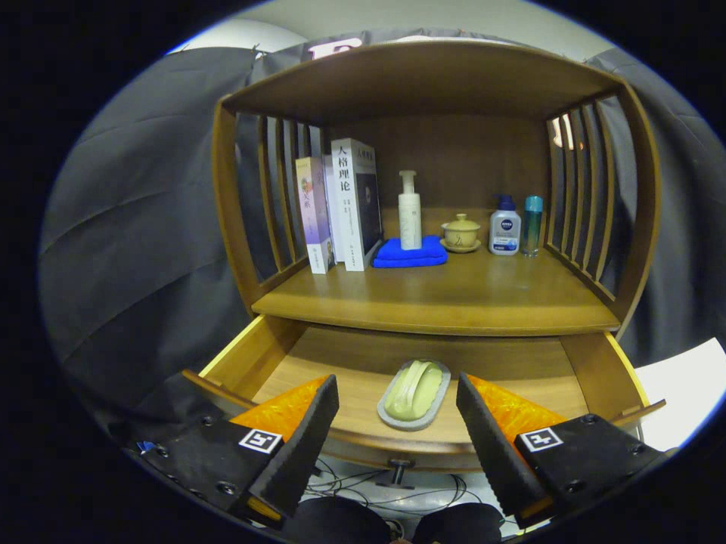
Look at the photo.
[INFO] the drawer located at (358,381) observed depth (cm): 32.5
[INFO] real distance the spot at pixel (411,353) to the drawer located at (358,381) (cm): 9.7
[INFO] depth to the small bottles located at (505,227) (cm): 41.3
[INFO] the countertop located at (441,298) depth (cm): 31.3
